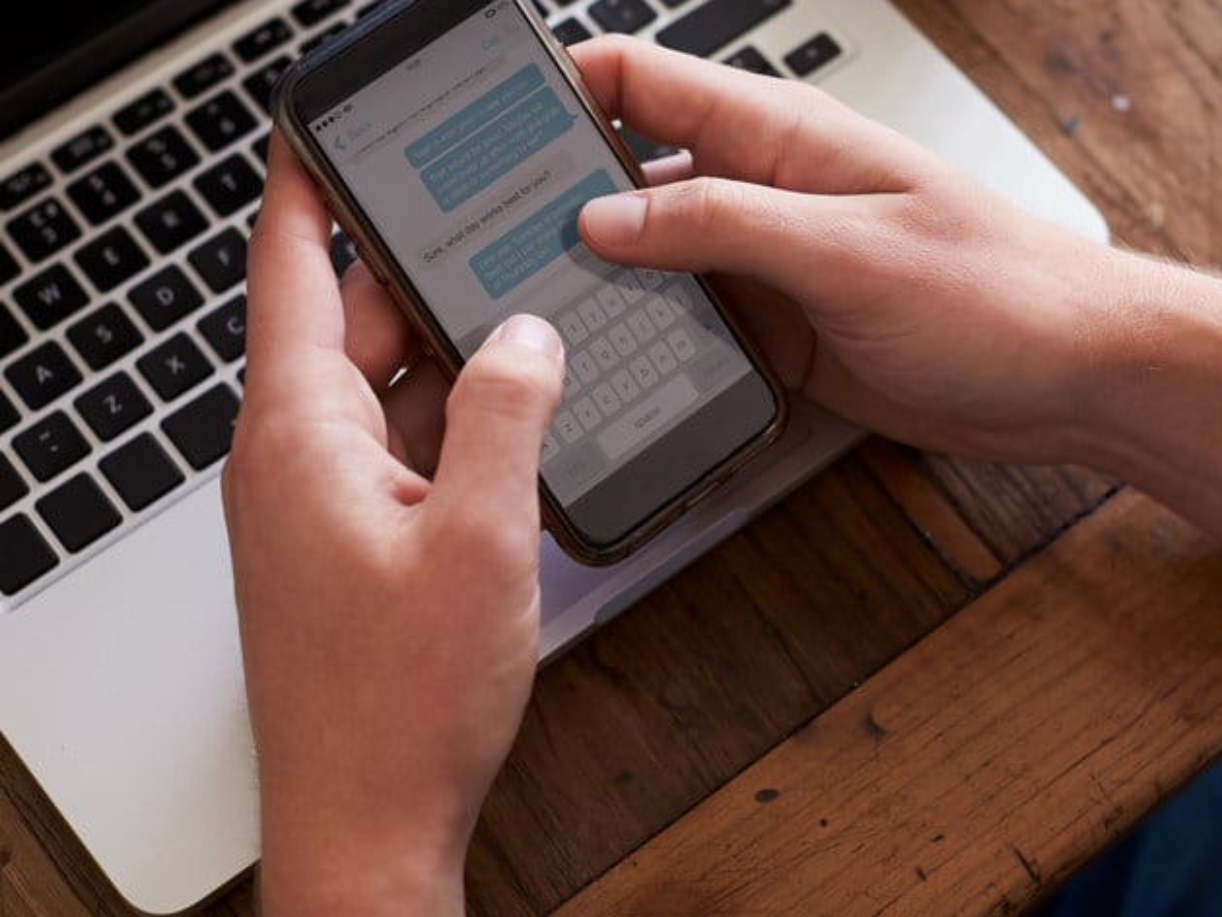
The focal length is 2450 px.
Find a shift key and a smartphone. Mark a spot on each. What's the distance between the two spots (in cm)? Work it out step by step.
Shift key: at (725, 16), depth ≈ 67.8 cm
Smartphone: at (502, 239), depth ≈ 59.9 cm
Gap in the image plane ≈ 8.4 cm
Depth gap = 67.8 - 59.9 = 7.9 cm
Distance = sqrt(gap in the image plane^2 + depth gap^2) = sqrt(8.4^2 + 7.9^2) = 11.5 cm
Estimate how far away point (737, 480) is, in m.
0.625
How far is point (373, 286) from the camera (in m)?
0.606
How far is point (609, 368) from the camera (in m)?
0.603
